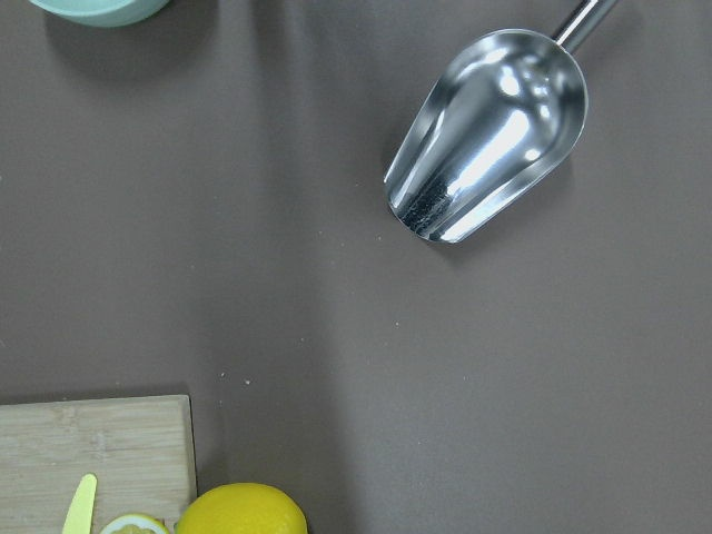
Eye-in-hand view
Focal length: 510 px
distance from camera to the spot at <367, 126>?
378 mm
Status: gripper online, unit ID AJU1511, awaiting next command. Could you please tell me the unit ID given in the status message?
The unit ID is AJU1511.
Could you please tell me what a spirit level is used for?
A spirit level is used to check whether a surface is perfectly horizontal or vertical.
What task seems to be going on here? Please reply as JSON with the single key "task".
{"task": "handling or arranging kitchen items on a table"}
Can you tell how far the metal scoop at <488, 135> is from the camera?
348 mm
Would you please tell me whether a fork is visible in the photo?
No, there is no fork in view.
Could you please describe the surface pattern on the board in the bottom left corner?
Pale wood grain
